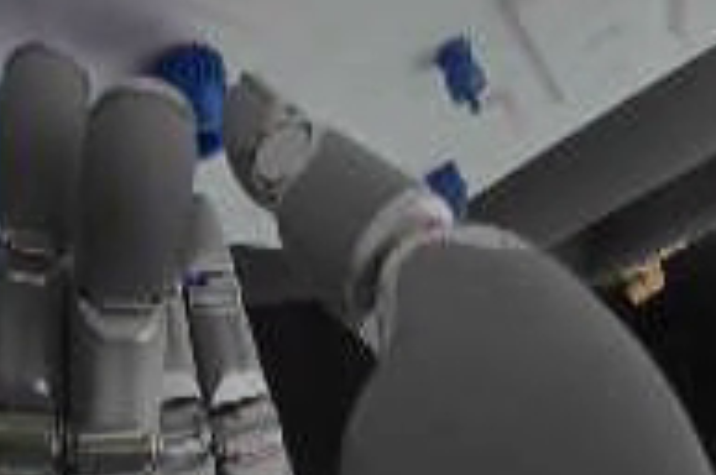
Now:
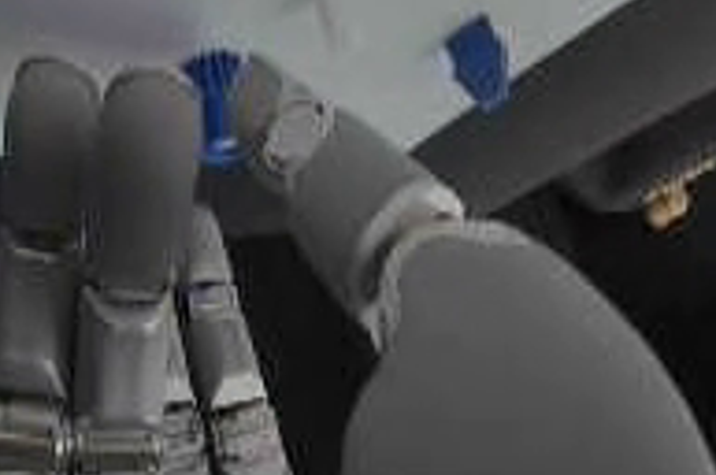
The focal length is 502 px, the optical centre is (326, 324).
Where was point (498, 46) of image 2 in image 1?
[460, 183]
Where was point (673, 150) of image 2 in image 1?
[647, 231]
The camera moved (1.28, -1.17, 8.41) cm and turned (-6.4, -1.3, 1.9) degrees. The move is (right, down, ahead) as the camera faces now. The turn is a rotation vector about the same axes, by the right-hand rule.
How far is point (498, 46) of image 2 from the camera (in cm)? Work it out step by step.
Match in image 1: (460, 183)
Lens distortion: too large to triangulate
Depth by eye ≈ 15.9 cm
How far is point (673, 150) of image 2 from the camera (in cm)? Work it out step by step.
Match in image 1: (647, 231)
Lens distortion: too large to triangulate
Depth by eye ≈ 99.6 cm
